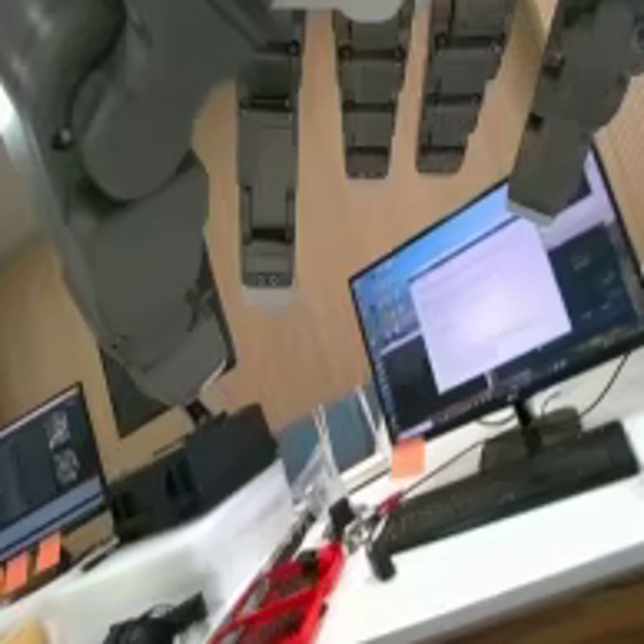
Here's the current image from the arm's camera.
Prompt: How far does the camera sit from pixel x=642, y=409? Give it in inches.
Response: It's roughly 30.6 in from the lens.

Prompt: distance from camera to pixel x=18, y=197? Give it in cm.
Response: Somewhere near 324.8 cm.

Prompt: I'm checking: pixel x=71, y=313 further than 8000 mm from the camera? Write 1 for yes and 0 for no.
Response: 0

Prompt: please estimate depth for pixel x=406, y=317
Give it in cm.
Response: Roughly 99.1 cm.

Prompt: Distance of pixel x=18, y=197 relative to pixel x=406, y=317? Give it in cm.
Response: Looks like 328.2 cm.

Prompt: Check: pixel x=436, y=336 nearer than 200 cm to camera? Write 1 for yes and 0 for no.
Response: 1

